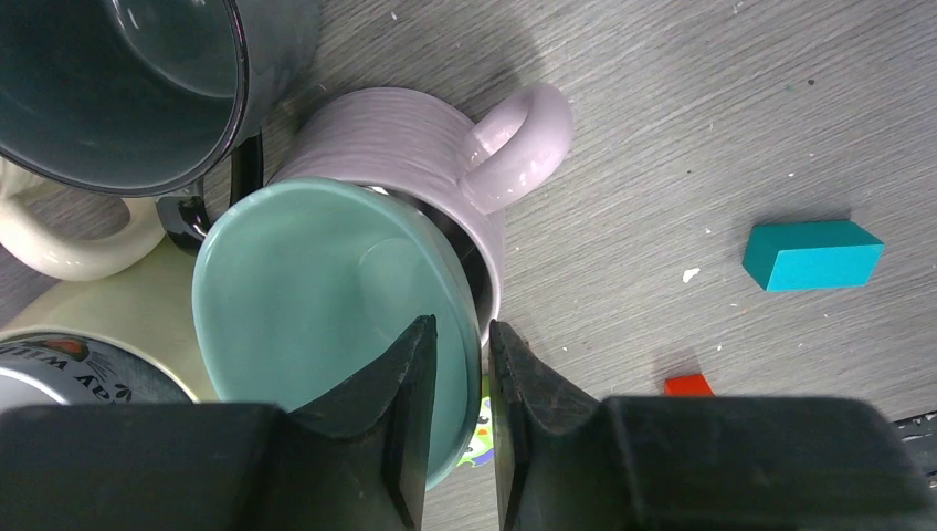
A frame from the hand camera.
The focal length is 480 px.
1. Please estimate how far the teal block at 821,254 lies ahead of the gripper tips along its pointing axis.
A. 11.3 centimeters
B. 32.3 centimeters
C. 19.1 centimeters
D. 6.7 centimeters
D. 6.7 centimeters
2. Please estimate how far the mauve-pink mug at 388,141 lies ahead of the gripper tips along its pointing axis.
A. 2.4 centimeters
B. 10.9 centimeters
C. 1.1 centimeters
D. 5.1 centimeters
D. 5.1 centimeters
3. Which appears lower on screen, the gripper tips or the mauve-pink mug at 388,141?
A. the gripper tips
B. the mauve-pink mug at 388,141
A. the gripper tips
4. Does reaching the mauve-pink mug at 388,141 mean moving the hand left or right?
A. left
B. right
A. left
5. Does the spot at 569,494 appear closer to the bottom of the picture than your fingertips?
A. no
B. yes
B. yes
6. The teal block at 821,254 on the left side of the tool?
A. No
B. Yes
A. No
